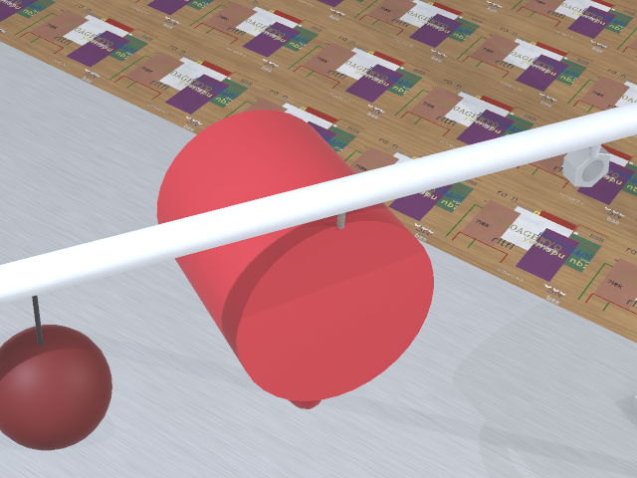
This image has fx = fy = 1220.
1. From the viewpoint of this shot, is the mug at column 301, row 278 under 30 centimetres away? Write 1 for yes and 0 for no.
0
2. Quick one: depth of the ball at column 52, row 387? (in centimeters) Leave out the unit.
39.8
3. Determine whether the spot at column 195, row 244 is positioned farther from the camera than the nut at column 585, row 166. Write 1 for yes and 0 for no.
0
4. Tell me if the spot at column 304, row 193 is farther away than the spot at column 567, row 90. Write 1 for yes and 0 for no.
0
